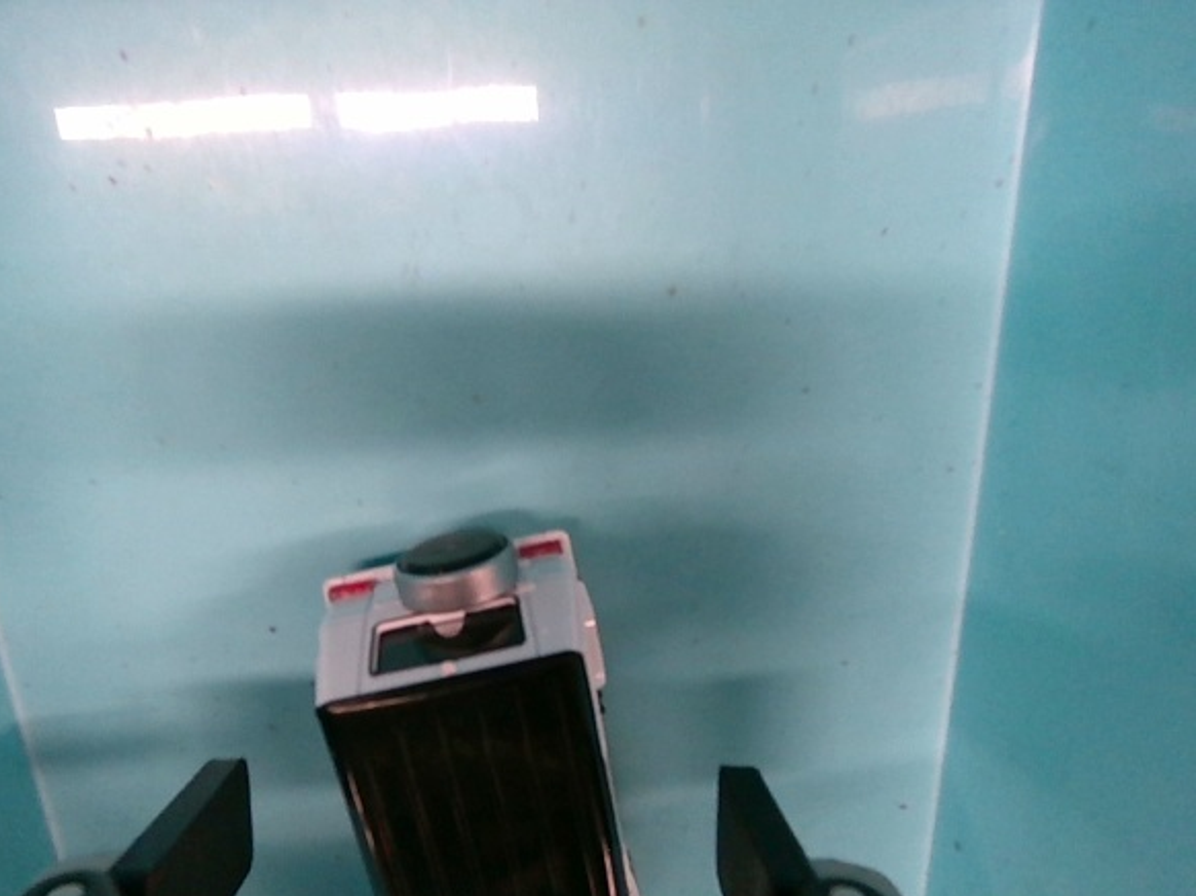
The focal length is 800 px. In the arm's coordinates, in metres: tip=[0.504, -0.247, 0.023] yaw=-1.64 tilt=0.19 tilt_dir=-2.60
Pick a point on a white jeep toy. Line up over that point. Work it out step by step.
White jeep toy: pixel (477, 790)
Spot straight below the gripper: (491, 785)
Error right in the image ≈ -0.002 m
Error up in the image ≈ 0.020 m
Image right, in the arm's axes = (cos(yaw), sin(yaw)) = (cos(-1.64), sin(-1.64)) = (-0.069, -0.998)
Image up, in the arm's axes = (-sin(yaw), cos(yaw)) = (0.998, -0.069)
Move = error right × image right + error up × image up = -0.002 × (-0.069, -0.998) + 0.020 × (0.998, -0.069) = (0.020, 0.001) m
Goal = tip + move = (0.504, -0.247) + (0.020, 0.001) = (0.524, -0.246) m
Distance to move = √(0.020² + 0.001²) = 0.02002 m
Lined up before moving (within 0.02 m)? 0.02002 ≥ 0.02, so no
